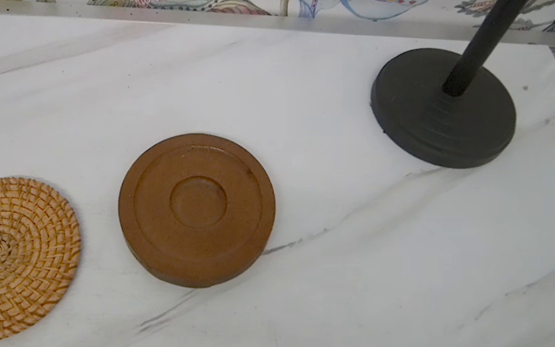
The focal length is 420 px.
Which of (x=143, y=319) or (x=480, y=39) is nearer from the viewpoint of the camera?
(x=143, y=319)

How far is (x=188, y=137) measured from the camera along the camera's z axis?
12.30 inches

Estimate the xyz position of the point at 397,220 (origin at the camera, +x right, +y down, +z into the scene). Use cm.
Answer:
(8.3, 3.2, 31.9)

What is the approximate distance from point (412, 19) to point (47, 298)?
0.425 metres

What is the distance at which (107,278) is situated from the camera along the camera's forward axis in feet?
0.829

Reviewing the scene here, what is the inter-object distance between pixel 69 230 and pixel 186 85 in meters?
0.153

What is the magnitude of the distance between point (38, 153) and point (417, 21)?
1.282ft

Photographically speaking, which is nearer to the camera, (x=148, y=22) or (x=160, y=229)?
(x=160, y=229)

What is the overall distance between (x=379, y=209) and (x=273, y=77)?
0.461 feet

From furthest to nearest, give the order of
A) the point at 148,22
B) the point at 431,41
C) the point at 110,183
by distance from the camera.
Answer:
the point at 431,41
the point at 148,22
the point at 110,183

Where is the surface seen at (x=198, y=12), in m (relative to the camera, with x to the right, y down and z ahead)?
(-0.084, -0.155, 0.433)

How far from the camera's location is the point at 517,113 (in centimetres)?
40.0

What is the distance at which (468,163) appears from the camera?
349 millimetres

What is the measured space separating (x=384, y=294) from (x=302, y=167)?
103mm

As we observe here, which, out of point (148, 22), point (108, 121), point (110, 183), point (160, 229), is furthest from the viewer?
point (148, 22)

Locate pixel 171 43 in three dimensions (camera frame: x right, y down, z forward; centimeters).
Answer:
(-10.0, -11.0, 37.8)

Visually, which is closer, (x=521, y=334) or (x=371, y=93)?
(x=521, y=334)

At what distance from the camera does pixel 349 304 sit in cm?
27.7

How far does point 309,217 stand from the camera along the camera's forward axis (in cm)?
30.6

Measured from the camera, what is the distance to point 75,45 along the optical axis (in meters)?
0.357

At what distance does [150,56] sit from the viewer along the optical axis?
0.365m

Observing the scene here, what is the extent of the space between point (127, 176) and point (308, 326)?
0.505ft

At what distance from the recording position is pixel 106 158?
301 millimetres
